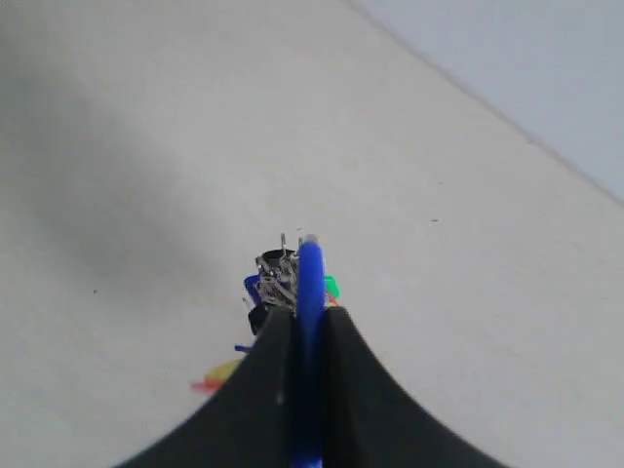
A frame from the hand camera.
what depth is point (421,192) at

35.8 cm

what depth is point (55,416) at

27.3 cm

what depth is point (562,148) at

38.1 cm

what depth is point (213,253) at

31.4 cm

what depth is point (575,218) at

38.2 cm

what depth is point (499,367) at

33.7 cm

